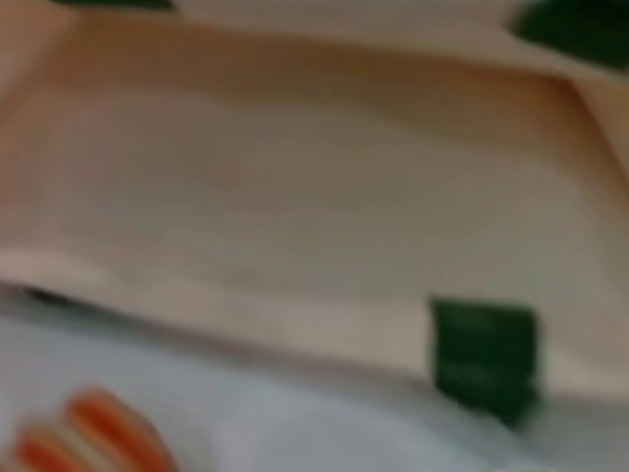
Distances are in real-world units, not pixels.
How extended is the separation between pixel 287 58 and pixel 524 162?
0.120 metres

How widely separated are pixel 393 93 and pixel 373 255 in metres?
0.096

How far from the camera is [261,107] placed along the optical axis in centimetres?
40.8

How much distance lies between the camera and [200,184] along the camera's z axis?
14.74 inches

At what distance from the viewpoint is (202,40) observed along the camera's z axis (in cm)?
43.0

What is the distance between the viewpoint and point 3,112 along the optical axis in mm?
379

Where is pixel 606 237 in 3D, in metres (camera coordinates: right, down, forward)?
(0.121, 0.001, 0.383)

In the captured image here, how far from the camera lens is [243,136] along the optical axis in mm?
396

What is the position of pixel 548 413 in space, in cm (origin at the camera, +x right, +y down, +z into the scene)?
(8.5, 6.4, 34.0)

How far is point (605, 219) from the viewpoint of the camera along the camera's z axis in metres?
0.388

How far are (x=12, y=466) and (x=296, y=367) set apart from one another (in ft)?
0.355

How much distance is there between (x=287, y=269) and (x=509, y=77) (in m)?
0.157

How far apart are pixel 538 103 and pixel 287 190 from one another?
13.0cm

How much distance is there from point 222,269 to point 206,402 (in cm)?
5.3

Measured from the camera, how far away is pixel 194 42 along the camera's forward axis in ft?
1.404

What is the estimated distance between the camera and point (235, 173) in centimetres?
38.1

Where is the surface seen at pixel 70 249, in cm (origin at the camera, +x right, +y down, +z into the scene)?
(-9.0, 0.5, 34.2)

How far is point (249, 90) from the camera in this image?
41.4 cm
